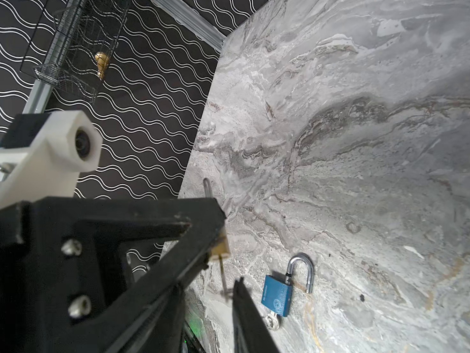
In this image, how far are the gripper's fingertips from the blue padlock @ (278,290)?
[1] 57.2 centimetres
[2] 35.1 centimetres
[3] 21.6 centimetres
3
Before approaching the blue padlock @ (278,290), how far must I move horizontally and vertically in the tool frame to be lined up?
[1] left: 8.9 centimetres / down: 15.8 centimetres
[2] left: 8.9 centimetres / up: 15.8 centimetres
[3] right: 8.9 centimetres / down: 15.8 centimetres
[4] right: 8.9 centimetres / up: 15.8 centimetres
3
